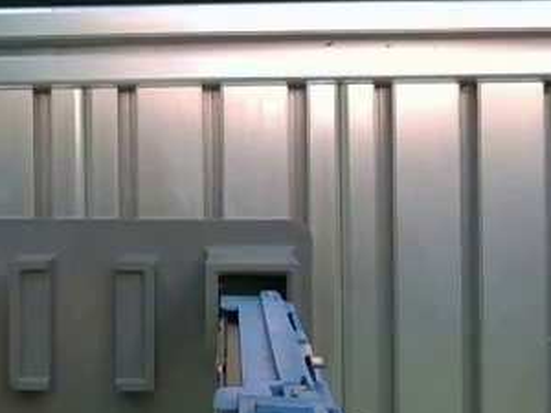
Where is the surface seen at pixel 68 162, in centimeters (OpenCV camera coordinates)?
(-9.6, -2.1, 33.1)

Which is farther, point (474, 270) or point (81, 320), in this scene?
point (474, 270)

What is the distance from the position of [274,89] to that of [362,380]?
14.2cm

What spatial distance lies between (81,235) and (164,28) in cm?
10.2

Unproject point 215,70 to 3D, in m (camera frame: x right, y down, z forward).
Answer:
(-0.028, -0.063, 0.333)

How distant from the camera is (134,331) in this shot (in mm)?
324

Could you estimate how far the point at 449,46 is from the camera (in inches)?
13.37

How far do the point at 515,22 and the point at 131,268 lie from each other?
209 millimetres

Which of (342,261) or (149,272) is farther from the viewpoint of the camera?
(342,261)

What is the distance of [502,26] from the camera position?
340 millimetres

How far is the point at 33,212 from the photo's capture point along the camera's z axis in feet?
1.09

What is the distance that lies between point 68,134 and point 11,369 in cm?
10.9

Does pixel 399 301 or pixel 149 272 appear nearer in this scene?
pixel 149 272

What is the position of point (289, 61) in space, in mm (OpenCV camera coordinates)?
(6, -67, 335)

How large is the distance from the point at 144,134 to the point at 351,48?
0.342 feet

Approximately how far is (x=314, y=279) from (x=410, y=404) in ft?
0.24

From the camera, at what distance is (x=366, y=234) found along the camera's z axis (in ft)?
1.12

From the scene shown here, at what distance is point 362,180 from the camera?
0.34 meters

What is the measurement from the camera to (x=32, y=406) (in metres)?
0.33

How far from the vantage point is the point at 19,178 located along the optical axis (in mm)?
330

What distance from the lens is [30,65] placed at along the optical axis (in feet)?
1.07
